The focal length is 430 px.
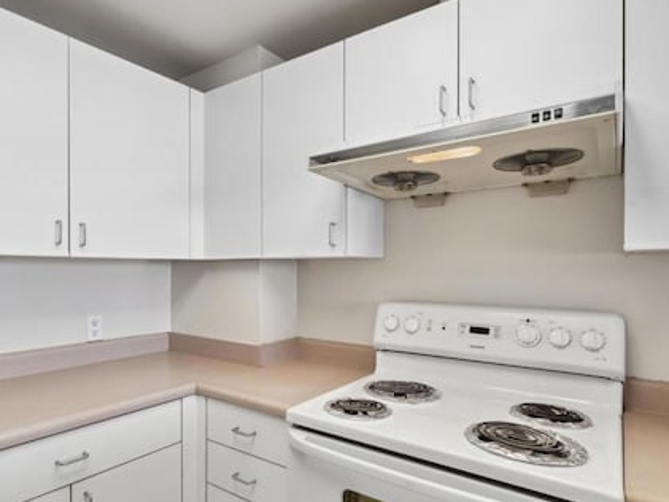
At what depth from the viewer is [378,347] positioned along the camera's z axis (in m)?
1.70

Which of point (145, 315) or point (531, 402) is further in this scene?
point (145, 315)

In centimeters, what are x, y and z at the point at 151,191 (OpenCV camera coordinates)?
(-76, -24, 171)

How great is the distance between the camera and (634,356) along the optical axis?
1402mm

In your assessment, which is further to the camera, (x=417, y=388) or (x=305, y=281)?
(x=305, y=281)

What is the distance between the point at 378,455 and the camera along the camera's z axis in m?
1.09

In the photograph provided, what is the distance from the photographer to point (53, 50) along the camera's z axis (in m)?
1.40

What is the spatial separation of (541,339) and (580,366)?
127mm

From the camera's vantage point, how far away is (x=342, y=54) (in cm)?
157

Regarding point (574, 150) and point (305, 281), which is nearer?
point (574, 150)

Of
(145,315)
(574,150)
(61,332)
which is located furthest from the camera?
(145,315)

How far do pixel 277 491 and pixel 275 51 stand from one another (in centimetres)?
183

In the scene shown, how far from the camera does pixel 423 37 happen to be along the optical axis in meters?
1.42

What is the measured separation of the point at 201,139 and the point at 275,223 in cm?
59

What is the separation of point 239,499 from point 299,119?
54.6 inches

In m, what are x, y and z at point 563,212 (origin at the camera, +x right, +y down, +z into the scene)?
(0.75, -0.13, 1.53)

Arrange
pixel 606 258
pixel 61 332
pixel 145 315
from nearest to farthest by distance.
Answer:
pixel 606 258, pixel 61 332, pixel 145 315

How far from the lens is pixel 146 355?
6.70 feet

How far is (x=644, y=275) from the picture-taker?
1.40 m

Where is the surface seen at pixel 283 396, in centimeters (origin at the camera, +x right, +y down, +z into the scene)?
(-18, 49, 143)

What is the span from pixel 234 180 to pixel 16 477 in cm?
127

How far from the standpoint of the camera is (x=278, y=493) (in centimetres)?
132

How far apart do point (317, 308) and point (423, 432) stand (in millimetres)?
981
